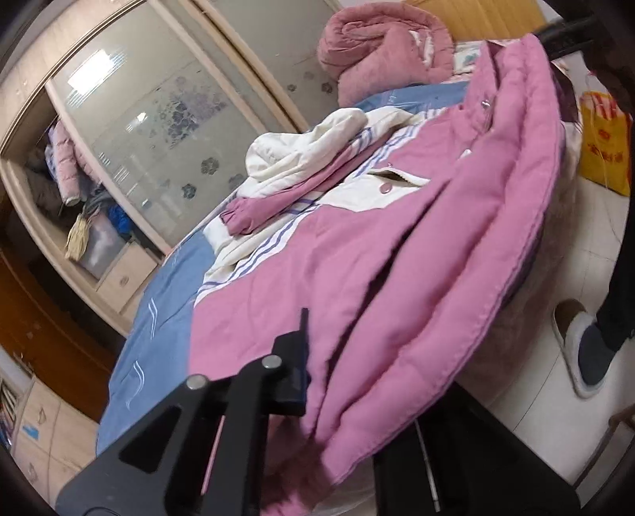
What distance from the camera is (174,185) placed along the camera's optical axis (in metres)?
1.06

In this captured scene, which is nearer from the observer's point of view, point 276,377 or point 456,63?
point 276,377

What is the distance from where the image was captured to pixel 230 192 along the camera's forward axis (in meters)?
1.21

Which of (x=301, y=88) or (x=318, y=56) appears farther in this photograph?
(x=301, y=88)

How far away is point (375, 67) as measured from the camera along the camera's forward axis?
2.584 ft

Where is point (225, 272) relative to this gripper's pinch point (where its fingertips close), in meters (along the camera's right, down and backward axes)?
(-0.133, -0.007, -0.209)

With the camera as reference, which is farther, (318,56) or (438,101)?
(318,56)

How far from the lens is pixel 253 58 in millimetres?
1023

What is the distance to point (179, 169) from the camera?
1050 millimetres

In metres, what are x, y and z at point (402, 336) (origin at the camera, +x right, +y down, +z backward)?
(0.024, 0.024, -0.064)

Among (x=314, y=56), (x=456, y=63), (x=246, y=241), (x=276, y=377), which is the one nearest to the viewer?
(x=276, y=377)

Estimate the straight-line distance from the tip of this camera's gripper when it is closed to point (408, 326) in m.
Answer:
0.07

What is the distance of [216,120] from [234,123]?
100mm

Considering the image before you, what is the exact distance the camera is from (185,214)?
1.13 m

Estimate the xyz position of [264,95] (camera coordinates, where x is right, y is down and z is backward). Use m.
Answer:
(-0.298, -0.884, -1.152)

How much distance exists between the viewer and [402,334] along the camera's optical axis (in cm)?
6.4

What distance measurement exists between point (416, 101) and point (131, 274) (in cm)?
153.4

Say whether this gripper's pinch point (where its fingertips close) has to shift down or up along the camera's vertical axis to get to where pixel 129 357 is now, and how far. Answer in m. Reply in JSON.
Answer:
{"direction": "down", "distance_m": 0.209}

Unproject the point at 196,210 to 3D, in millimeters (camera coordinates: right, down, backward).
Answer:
(-627, -224, -1149)

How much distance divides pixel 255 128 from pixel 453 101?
1.05 meters

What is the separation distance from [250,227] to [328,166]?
0.520ft

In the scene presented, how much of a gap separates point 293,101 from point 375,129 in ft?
3.51

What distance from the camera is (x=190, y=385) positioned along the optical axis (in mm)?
64

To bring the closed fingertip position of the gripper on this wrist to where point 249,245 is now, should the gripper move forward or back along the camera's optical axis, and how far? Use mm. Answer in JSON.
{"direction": "forward", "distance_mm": 216}

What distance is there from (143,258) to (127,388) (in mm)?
1031

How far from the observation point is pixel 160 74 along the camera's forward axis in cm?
82.2

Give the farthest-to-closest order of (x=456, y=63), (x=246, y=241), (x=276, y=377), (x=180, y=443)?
(x=456, y=63) → (x=246, y=241) → (x=276, y=377) → (x=180, y=443)
